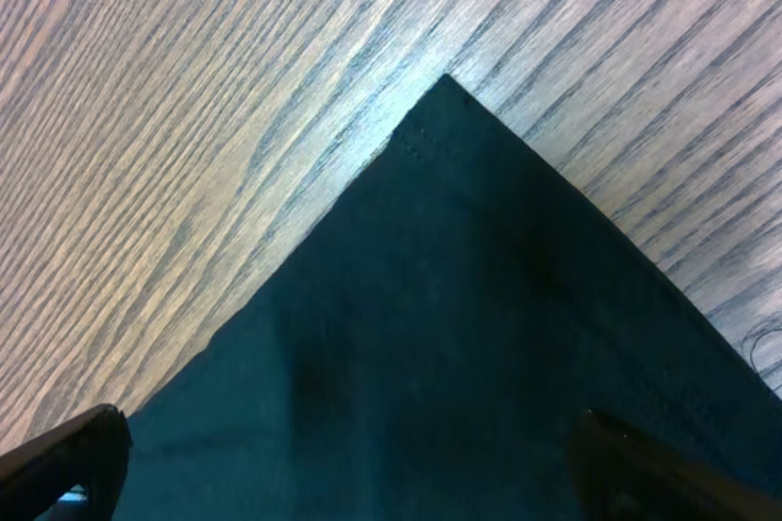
Gripper needs to go left or right to reach the dark fabric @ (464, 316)? -> right
Measured only along the gripper's pointing direction, how far away from the fingertips is the dark fabric, in cm? -> approximately 4.8 cm
